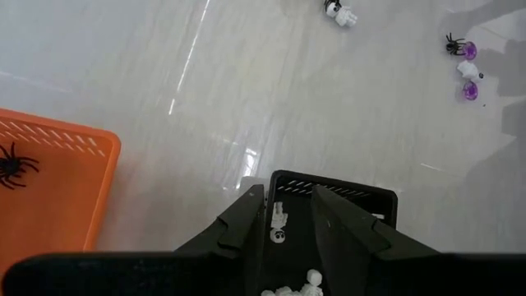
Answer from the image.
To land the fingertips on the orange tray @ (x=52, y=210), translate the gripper one hundred sixty-eight millimetres left, fifty-two millimetres down and seventy millimetres forward.
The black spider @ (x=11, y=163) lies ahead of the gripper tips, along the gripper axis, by seventy-six millimetres.
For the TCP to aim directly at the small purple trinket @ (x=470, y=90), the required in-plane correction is two hundred fifty-three millimetres right and thirteen millimetres up.
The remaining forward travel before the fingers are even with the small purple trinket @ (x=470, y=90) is two hundred forty-nine millimetres.
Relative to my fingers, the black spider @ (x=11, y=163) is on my left.
